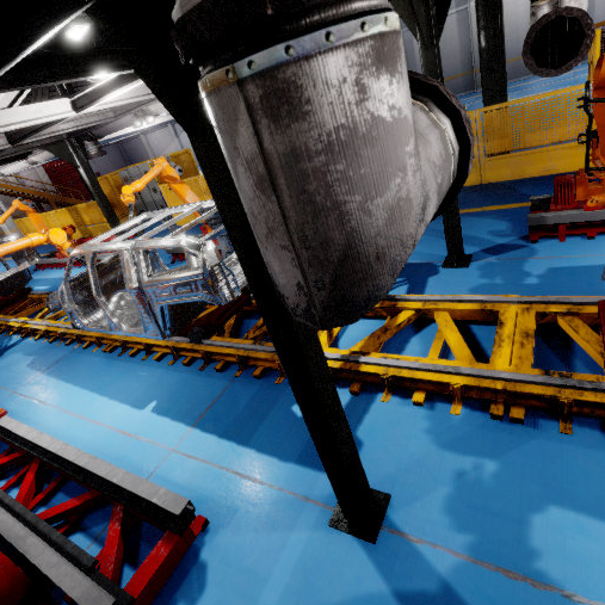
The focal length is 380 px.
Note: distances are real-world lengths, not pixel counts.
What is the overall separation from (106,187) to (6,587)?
15.5 metres

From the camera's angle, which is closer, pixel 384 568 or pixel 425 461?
pixel 384 568

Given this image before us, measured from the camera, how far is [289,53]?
71cm

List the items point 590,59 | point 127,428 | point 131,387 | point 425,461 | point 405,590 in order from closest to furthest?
point 405,590
point 425,461
point 127,428
point 131,387
point 590,59

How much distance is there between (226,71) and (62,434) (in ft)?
17.9

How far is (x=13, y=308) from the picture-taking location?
33.8 feet

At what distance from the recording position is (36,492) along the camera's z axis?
4132 mm

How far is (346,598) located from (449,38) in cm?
2476

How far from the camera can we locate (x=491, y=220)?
647 centimetres

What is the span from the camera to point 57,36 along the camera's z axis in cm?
278

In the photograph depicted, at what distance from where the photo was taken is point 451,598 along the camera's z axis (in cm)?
232

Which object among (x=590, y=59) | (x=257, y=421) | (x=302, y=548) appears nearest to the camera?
(x=302, y=548)

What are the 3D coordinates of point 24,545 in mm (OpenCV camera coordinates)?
(-2199, 1916, 3088)

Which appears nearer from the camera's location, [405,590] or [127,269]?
[405,590]

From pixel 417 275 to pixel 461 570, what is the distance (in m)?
3.89

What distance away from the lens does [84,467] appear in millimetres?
3659

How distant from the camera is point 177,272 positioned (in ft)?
13.7

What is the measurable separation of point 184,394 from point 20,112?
381cm

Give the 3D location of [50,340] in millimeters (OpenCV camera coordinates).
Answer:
(-5003, 742, 7606)

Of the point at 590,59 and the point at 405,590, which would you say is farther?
the point at 590,59

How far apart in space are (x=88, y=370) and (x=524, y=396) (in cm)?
603

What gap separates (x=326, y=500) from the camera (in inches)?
121

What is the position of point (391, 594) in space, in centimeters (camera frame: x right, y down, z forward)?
(55, 180, 242)
